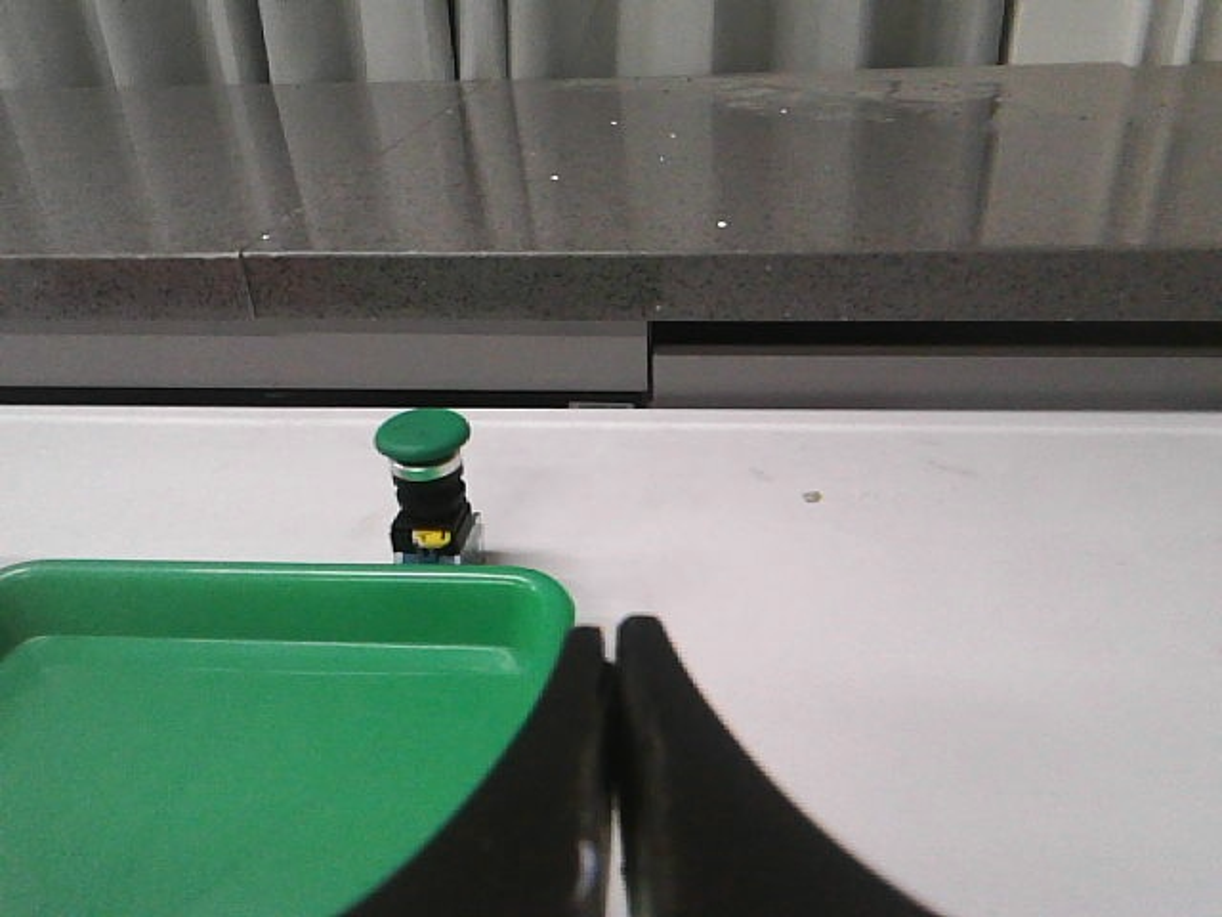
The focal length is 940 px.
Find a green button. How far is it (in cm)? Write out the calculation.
Position in the image: (417, 438)
Edges: (377, 437), (468, 437)
Apparent size = 468 − 377 = 91 px
Physical size ≈ 3.6 cm
Depth = focal length × physical size ÷ apparent size = 940 × 3.6 ÷ 91 = 37.2 cm
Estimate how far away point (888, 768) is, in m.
0.319
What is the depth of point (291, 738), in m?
0.338
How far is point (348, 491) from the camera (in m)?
0.487
